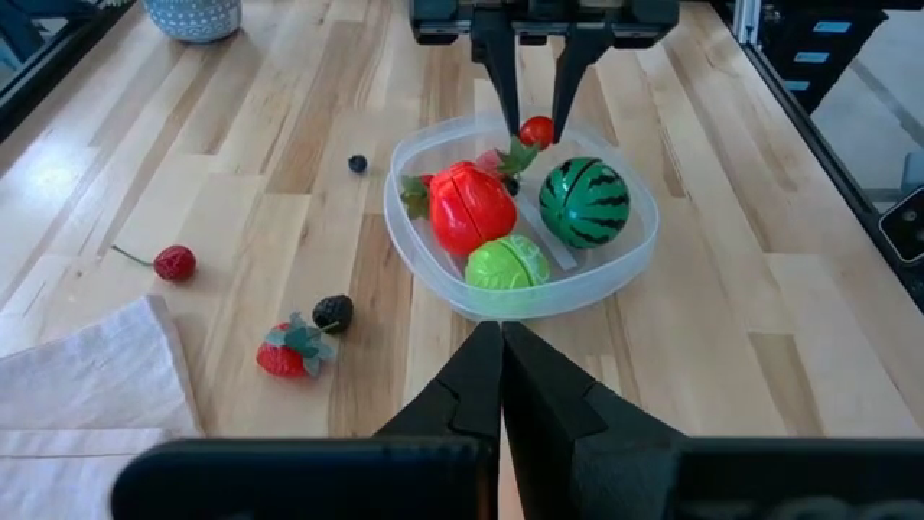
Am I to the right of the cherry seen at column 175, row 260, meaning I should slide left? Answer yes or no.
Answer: Yes.
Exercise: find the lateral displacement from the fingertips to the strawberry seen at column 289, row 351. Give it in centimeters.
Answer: 11.4 centimeters to the left.
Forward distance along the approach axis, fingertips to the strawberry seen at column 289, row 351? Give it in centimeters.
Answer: 14.3 centimeters.
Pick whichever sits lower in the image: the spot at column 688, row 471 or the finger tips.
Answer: The spot at column 688, row 471.
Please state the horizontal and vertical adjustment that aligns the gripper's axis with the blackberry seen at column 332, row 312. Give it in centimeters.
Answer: 9.4 centimeters to the left, then 7.3 centimeters down.
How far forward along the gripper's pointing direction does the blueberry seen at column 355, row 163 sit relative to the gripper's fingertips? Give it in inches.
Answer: 11.9 inches.
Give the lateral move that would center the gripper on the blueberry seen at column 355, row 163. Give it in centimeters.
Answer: 10.4 centimeters to the left.
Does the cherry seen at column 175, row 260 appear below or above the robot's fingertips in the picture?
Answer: Above.
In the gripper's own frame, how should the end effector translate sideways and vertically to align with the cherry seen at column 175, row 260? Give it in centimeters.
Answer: 20.7 centimeters to the left, then 4.9 centimeters down.
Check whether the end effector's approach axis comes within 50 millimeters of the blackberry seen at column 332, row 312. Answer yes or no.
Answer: No.
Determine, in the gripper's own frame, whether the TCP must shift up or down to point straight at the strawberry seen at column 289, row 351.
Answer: Down.
